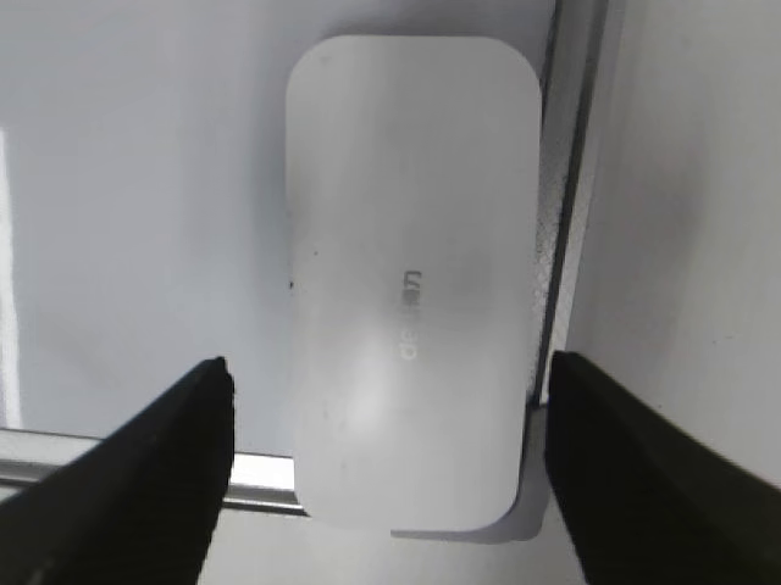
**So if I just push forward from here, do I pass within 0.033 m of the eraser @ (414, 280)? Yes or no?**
Yes.

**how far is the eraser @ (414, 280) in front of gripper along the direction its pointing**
29 mm.

